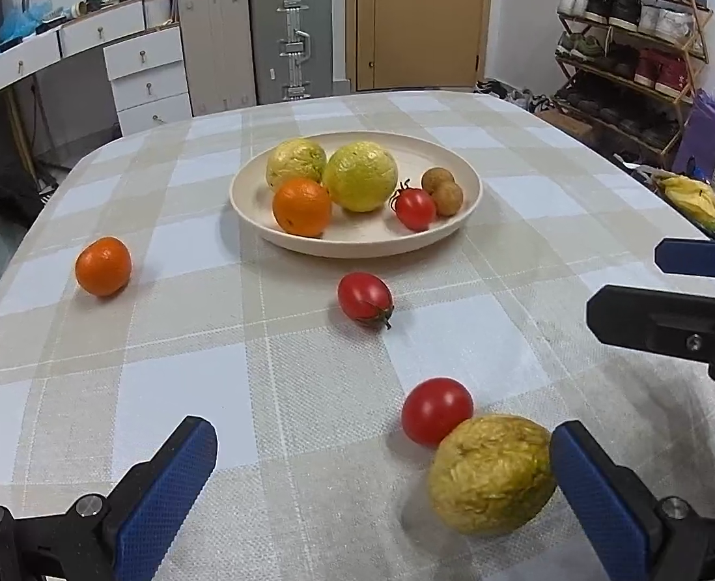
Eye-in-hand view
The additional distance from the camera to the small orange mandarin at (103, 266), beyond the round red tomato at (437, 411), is 9 centimetres.
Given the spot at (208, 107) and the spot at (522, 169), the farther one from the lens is the spot at (208, 107).
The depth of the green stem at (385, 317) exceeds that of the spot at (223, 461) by 5 centimetres.
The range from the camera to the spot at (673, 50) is 101 centimetres.
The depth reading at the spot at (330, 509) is 16 centimetres.
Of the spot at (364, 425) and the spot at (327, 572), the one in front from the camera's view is the spot at (327, 572).
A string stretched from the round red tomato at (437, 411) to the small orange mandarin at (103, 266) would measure 25 centimetres.
